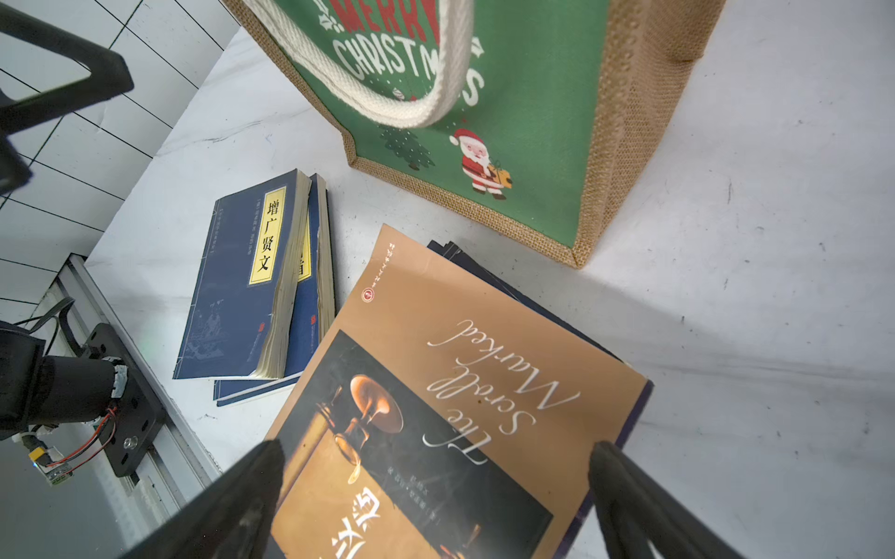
- In the wrist view, how should the gripper be shifted to sit in line with the canvas bag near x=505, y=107, in cm? A rough figure will do. Reply in plain English.
- 3cm to the right and 9cm up to line up with the canvas bag.
- Sideways distance, fingertips to the yellow title label near x=275, y=199, in cm? A rough figure will do. Tell me briefly.
- It's 16cm to the left.
- Please say if the navy book near x=240, y=307 is on the left or right of the tool. Tell me briefly.
- Left, no doubt.
